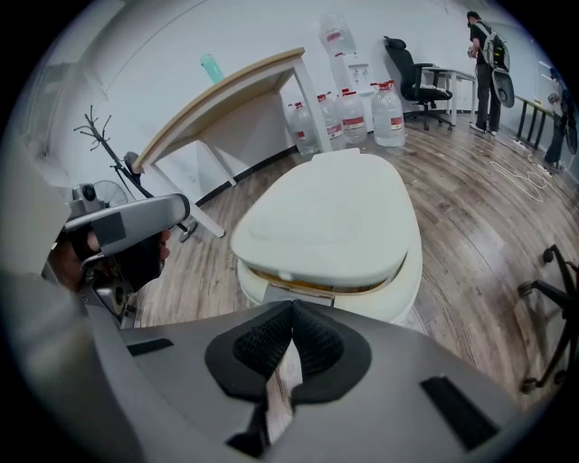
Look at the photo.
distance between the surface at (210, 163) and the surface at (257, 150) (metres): 0.65
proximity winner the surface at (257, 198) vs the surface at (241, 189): surface at (257, 198)
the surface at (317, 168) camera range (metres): 0.26
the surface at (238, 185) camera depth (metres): 1.71
